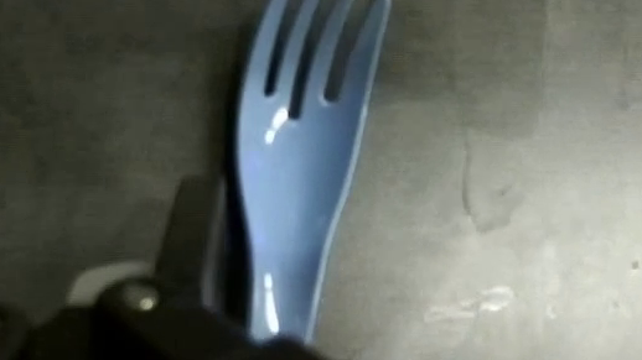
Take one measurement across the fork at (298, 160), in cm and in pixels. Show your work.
True span ~ 2.6 cm
Edges: (233, 146), (352, 172)
Span in pixels = sqrt((352 - 233)**2 + (172 - 146)**2) = 122 px
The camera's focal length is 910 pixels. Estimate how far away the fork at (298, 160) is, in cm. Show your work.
Depth = focal length * true span / span in pixels = 910 * 2.6 / 122 = 19.4 cm
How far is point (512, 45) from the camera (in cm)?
20.2
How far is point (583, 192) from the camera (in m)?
0.215
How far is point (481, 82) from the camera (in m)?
0.201
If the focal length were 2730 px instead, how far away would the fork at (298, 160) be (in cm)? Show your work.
Depth = focal length * true span / span in pixels = 2730 * 2.6 / 122 = 58.2 cm
